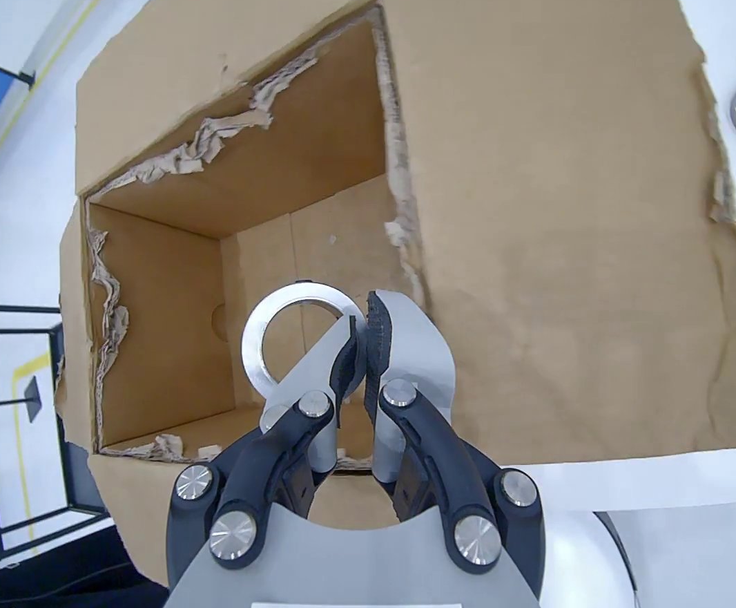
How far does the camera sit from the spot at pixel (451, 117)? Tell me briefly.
About 15.4 centimetres from the camera.
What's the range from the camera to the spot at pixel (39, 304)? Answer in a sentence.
The spot at pixel (39, 304) sits about 208.7 centimetres away.
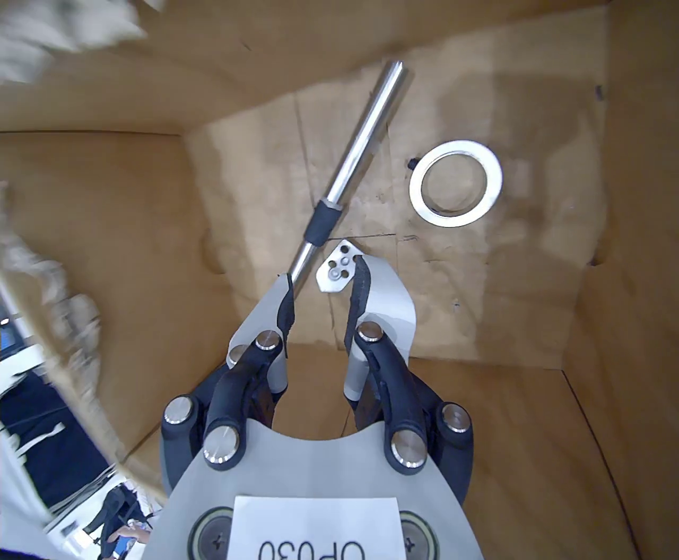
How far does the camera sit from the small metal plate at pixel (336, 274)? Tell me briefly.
About 20.5 centimetres from the camera.
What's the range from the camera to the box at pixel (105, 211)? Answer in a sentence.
The box at pixel (105, 211) sits about 16.4 centimetres away.
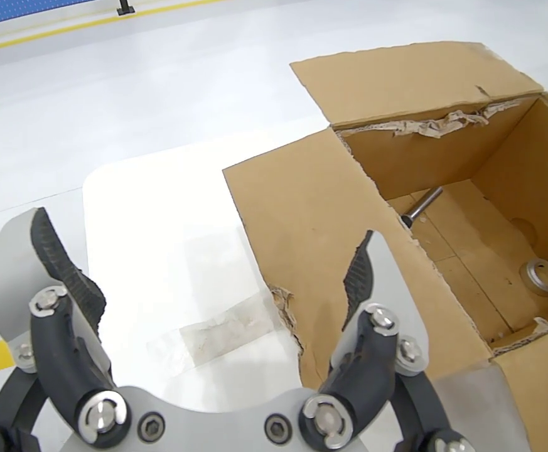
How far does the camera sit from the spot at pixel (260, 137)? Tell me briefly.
About 54.0 centimetres from the camera.
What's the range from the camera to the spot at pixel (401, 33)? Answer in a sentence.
The spot at pixel (401, 33) sits about 222.7 centimetres away.
